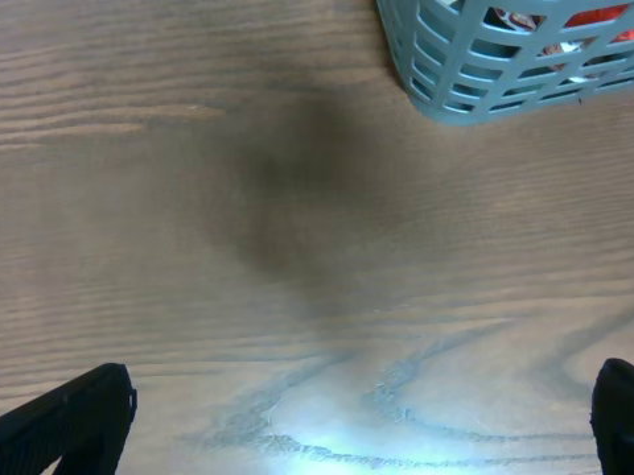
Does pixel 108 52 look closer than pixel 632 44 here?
No

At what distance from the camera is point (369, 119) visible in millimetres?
310

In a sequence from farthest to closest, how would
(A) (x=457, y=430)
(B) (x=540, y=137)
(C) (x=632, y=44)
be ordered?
(B) (x=540, y=137), (A) (x=457, y=430), (C) (x=632, y=44)

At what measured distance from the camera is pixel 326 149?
1.011 feet

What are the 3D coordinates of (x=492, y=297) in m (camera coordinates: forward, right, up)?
(0.283, 0.118, -0.040)

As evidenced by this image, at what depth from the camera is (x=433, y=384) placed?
0.28 metres

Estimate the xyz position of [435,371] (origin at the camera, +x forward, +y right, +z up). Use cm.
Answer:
(27.8, 7.8, -8.8)

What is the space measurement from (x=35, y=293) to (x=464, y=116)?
1.043ft

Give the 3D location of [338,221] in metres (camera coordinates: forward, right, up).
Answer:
(0.299, 0.015, 0.011)

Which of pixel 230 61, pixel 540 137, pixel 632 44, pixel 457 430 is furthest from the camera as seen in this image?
pixel 230 61

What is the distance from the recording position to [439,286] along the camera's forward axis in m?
0.29

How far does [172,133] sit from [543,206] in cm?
27.0

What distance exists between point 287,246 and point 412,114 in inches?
5.19

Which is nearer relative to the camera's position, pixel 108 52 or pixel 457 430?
pixel 457 430

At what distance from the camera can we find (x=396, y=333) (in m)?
0.28

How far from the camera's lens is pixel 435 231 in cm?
29.3

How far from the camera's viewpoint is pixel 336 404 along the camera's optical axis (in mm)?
278

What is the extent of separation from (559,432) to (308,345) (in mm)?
171

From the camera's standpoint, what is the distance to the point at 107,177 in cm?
31.5

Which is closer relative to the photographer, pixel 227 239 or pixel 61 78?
pixel 227 239

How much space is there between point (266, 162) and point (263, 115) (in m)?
0.04

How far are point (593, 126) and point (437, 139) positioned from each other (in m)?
0.11

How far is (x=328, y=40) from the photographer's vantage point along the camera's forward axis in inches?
12.72
